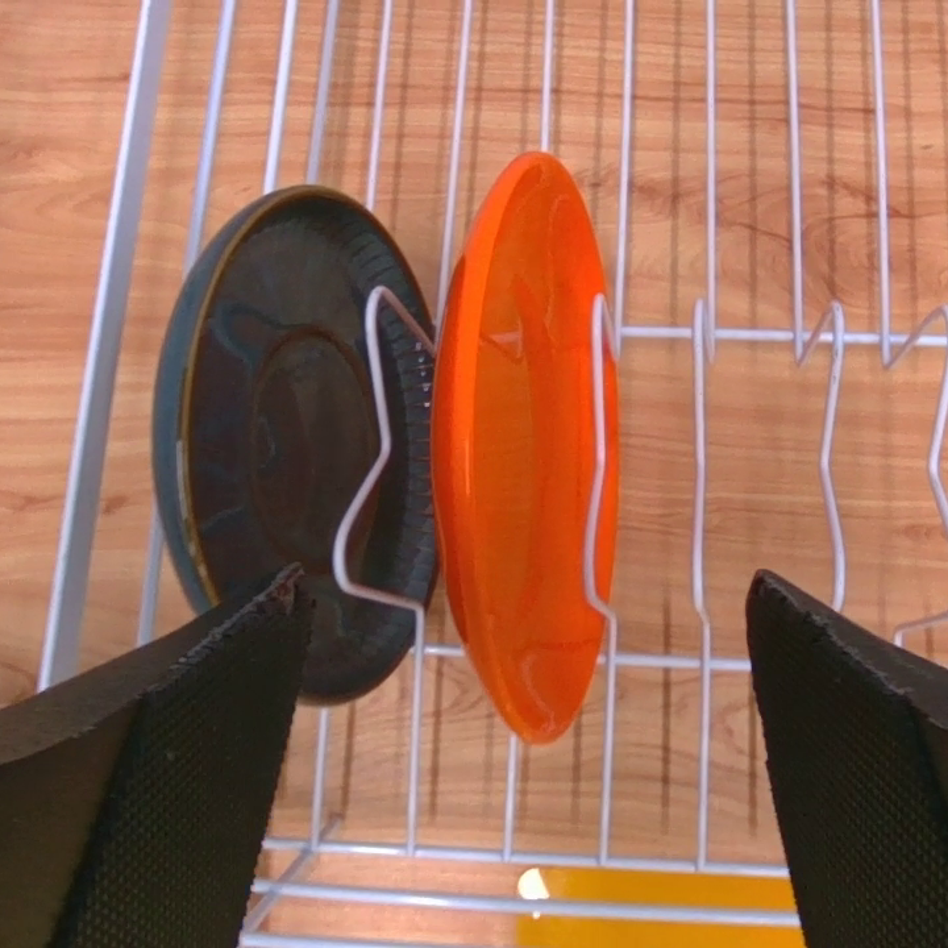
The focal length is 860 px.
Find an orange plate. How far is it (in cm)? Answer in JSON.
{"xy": [515, 383], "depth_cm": 18.9}
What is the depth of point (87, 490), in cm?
19.2
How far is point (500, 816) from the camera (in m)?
0.285
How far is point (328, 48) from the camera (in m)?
0.337
